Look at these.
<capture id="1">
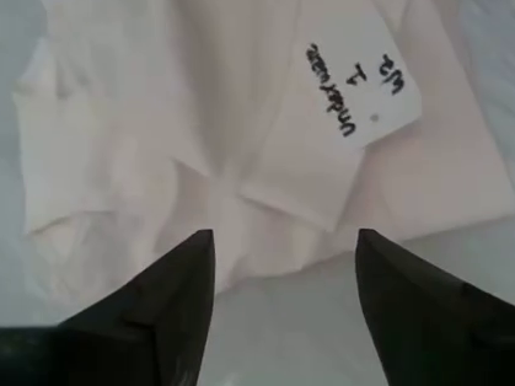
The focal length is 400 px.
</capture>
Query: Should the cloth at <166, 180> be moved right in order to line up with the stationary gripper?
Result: Yes.
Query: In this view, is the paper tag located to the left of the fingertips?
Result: No.
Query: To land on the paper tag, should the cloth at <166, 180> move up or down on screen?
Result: Up.
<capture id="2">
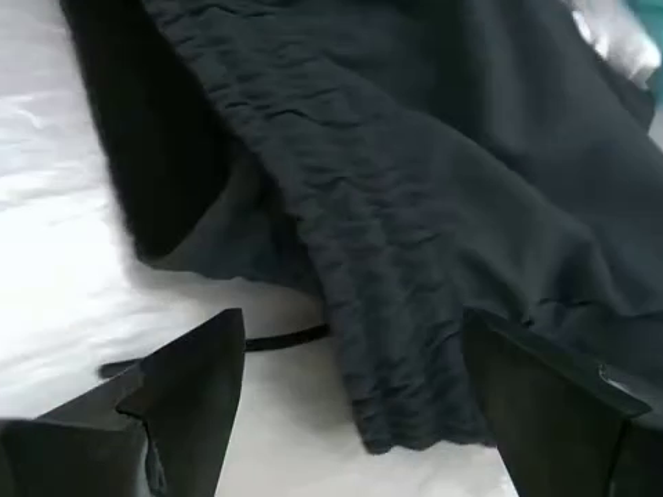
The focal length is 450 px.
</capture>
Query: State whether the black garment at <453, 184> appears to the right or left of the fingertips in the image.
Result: Right.
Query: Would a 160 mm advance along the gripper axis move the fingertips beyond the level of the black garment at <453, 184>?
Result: Yes.
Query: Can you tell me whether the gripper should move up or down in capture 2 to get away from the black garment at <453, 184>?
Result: Down.
